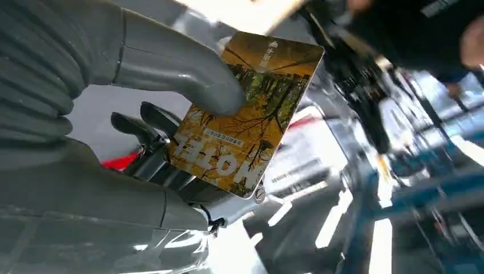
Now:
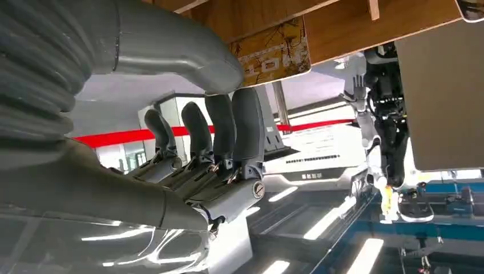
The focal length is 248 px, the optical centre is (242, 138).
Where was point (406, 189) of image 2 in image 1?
[395, 153]
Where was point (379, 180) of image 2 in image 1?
[369, 151]
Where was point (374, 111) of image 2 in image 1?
[342, 93]
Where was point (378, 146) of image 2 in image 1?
[358, 121]
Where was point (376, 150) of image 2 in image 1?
[358, 125]
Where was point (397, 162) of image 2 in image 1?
[379, 131]
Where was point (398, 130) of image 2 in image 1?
[369, 103]
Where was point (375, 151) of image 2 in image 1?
[357, 126]
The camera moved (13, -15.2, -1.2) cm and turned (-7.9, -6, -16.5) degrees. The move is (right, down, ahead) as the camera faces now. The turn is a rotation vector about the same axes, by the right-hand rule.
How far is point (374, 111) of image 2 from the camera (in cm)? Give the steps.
In image 1: (342, 93)
Lens distortion: small
Without the rotation = (342, 93) rotated by (7.9, 6, 16.5) degrees = (391, 91)
Shift in y = 91 - 111 = -20 px
Pixels from centre = 91 - 138 = -47 px
Depth = (focal length * move down - pixels from centre * move ahead) / shift = (248 * (-15.2) - (-47) * (-1.2)) / (-20) = (-3769.6 - 56.4) / (-20) = -3826 / (-20) = 191.3 cm
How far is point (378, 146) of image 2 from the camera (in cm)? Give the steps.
In image 1: (358, 121)
Lens distortion: small
Without the rotation = (358, 121) rotated by (7.9, 6, 16.5) degrees = (398, 125)
Shift in y = 125 - 146 = -21 px
Pixels from centre = 125 - 138 = -13 px
Depth = (focal length * move down - pixels from centre * move ahead) / shift = (248 * (-15.2) - (-13) * (-1.2)) / (-21) = (-3769.6 - 15.6) / (-21) = -3785.2 / (-21) = 180.2 cm
